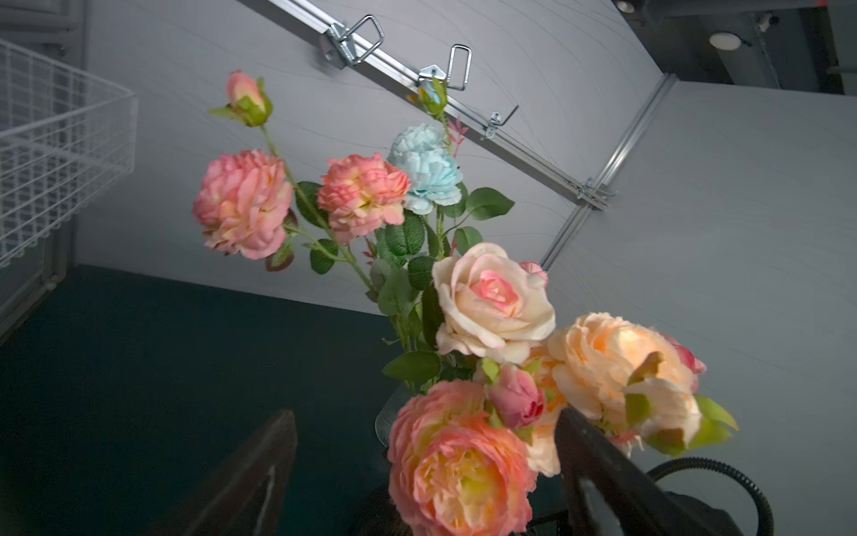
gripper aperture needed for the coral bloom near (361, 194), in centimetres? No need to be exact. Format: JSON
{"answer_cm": 7}

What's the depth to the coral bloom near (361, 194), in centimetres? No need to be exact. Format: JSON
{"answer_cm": 22}

